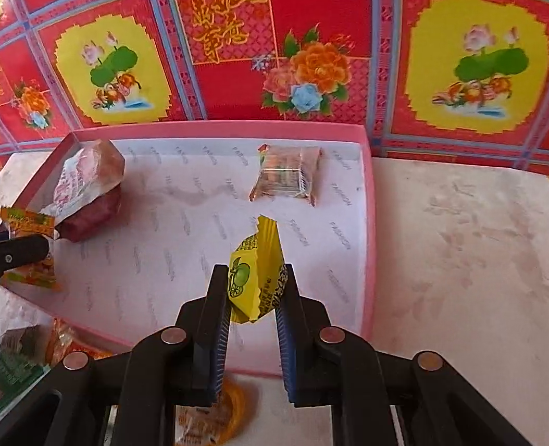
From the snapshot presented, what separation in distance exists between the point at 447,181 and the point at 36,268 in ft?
1.01

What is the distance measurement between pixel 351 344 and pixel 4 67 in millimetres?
386

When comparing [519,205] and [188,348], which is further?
[519,205]

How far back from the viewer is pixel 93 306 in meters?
0.19

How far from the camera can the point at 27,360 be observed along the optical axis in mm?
133

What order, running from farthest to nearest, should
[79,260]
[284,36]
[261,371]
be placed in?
[79,260] > [284,36] > [261,371]

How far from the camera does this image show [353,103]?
220 mm

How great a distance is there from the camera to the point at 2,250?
13.9 centimetres

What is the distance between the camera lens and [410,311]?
0.544 ft

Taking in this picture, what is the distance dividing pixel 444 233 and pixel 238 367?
0.15 metres

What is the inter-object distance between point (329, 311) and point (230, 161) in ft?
0.47

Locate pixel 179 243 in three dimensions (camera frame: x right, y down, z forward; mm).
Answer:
(-64, 14, 211)

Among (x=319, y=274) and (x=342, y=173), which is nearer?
(x=319, y=274)

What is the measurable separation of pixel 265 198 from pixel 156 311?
4.23 inches

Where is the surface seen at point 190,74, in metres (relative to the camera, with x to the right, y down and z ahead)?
(-0.063, -0.112, 0.219)

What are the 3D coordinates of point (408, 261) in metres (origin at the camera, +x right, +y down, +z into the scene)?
(0.083, 0.025, 0.185)

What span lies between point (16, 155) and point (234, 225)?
34.2cm

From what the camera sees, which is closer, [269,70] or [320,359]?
[320,359]

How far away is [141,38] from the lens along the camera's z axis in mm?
196

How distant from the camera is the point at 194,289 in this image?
18.9 centimetres

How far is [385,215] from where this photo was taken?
209mm

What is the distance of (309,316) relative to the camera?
92 millimetres

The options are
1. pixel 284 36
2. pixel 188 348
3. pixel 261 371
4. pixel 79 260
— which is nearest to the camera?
pixel 188 348
